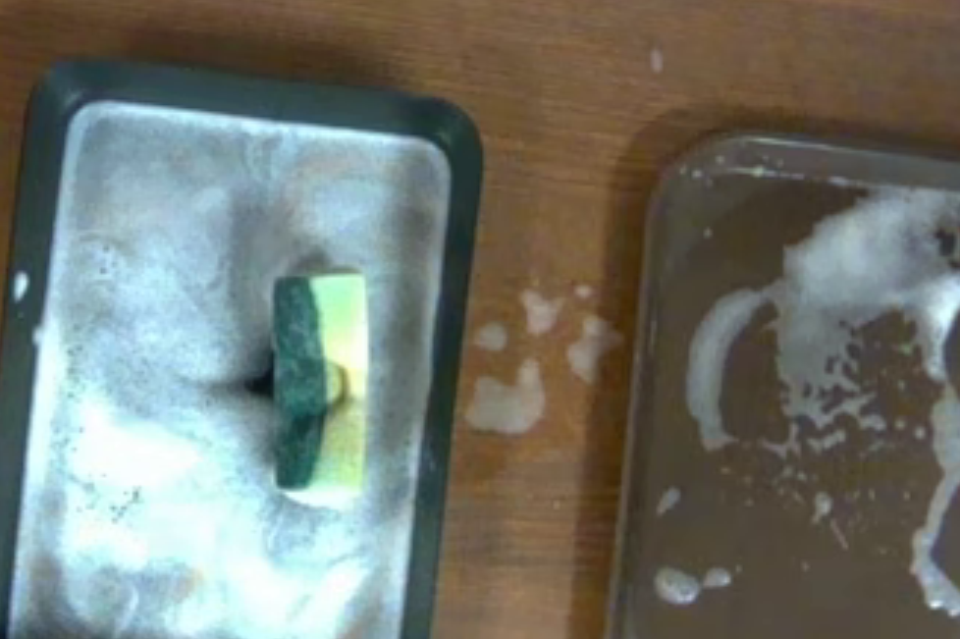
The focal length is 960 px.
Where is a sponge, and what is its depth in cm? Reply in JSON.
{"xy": [322, 348], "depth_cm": 38.2}
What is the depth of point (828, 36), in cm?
44.3
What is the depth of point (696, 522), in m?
0.43
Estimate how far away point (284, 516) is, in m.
0.42
